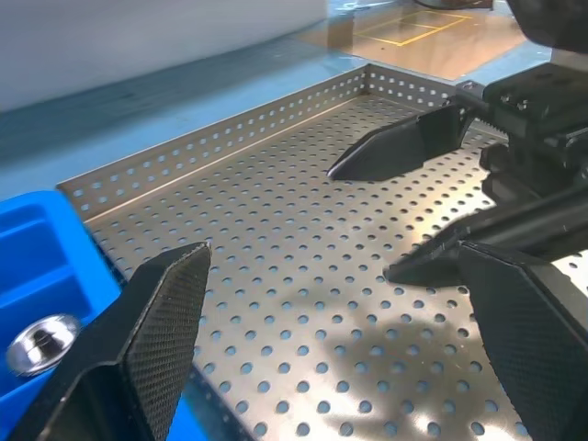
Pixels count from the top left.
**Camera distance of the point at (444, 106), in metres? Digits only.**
0.180

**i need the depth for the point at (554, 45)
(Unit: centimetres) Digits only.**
13.2

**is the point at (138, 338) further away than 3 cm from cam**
yes

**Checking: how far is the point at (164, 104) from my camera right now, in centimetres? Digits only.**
49.7

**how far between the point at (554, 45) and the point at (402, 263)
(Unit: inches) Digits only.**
3.8

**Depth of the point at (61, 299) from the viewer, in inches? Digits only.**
8.1

